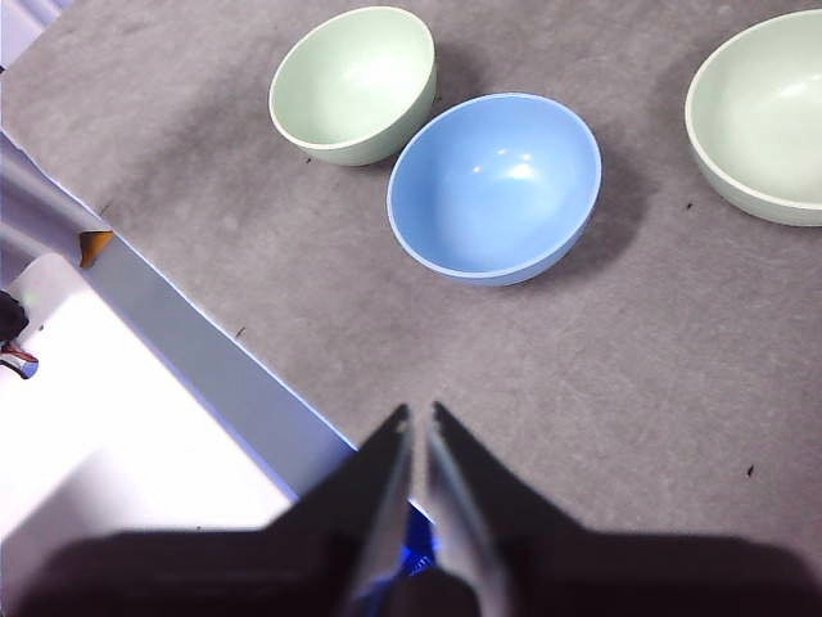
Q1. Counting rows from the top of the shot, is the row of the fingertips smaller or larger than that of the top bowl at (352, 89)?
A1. larger

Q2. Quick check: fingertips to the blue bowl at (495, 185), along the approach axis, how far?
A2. ~12 in

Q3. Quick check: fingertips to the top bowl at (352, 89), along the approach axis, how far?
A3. ~16 in

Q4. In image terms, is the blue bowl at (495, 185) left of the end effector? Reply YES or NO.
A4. NO

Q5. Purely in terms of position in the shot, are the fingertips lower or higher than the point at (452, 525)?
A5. higher

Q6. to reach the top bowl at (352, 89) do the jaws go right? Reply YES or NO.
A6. NO

